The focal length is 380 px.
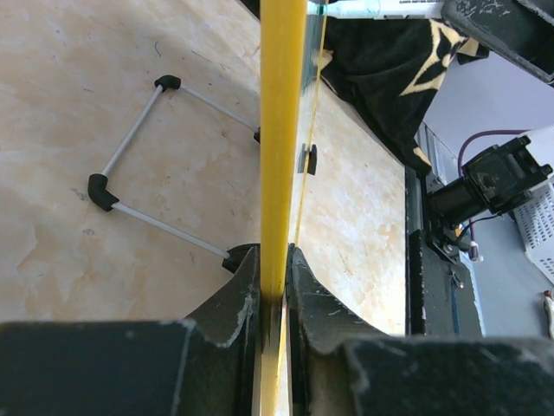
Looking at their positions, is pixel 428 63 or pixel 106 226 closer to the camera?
pixel 106 226

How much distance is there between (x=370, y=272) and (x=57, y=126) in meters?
0.312

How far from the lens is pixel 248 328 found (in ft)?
0.271

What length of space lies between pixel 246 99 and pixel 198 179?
14.7cm

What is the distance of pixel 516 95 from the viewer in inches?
29.53

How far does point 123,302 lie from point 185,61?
25.6 centimetres

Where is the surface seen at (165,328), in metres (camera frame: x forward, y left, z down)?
(0.035, 0.010, 0.011)

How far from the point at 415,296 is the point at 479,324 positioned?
0.130 m

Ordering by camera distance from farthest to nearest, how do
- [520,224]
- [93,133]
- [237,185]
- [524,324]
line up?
[520,224]
[524,324]
[237,185]
[93,133]

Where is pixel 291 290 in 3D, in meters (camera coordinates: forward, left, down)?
(0.107, -0.004, 0.024)

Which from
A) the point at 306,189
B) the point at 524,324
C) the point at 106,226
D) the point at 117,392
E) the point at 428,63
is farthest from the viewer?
the point at 524,324

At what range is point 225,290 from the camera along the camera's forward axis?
0.103m

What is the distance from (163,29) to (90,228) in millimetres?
244

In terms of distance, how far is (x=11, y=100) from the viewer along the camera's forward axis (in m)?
0.230

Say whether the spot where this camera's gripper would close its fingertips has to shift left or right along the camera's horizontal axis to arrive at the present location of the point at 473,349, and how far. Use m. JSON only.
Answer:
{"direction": "right", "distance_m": 0.019}

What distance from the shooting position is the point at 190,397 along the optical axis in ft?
0.125

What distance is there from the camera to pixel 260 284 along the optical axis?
0.106 m

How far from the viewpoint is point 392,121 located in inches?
23.43

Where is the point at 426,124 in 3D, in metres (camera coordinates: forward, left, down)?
(0.837, -0.334, -0.187)

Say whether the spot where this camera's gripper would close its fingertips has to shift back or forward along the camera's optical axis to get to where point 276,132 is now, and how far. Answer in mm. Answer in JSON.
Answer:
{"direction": "back", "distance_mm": 77}

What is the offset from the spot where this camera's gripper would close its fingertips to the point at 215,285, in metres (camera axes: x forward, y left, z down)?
(0.111, 0.041, 0.035)

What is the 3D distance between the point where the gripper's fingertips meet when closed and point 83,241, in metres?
0.130

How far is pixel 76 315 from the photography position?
7.63 inches

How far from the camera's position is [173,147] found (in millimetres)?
300

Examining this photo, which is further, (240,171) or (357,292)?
(357,292)

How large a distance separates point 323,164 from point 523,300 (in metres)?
0.489

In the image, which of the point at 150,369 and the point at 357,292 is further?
the point at 357,292
